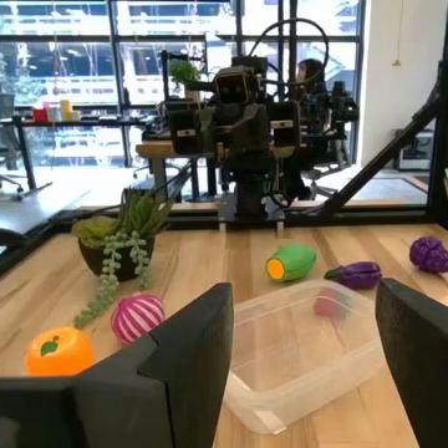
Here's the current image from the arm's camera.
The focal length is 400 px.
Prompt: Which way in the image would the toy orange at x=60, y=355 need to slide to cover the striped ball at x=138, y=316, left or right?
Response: right

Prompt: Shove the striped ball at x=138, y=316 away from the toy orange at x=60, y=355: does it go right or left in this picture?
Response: right

